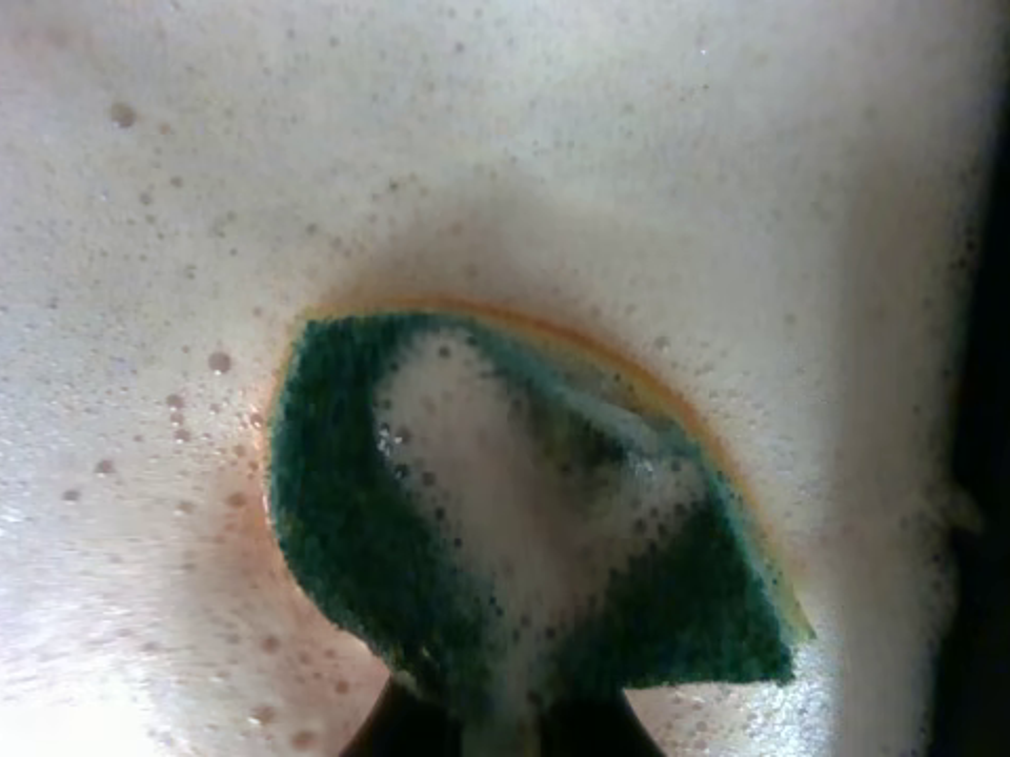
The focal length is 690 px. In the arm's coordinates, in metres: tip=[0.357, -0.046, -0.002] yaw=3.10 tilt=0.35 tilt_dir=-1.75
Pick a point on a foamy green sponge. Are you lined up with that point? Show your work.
Foamy green sponge: at (360, 505)
Where the gripper would land: (501, 621)
Error right in the picture ≈ -0.018 m
Error up in the picture ≈ 0.019 m
Picture right, in the arm's axes = (cos(yaw), sin(yaw)) = (cos(3.10), sin(3.10)) = (-0.999, 0.042)
Picture up, in the arm's axes = (-sin(yaw), cos(yaw)) = (-0.042, -0.999)
Move = error right × picture right + error up × picture up = -0.018 × (-0.999, 0.042) + 0.019 × (-0.042, -0.999) = (0.017, -0.020) m
Target = tip + move = (0.357, -0.046) + (0.017, -0.020) = (0.374, -0.066) m
Length of the move = √(0.017² + (-0.020)²) = 0.026 m
Lined up (within 0.02 m)? 0.026 ≥ 0.02, so no
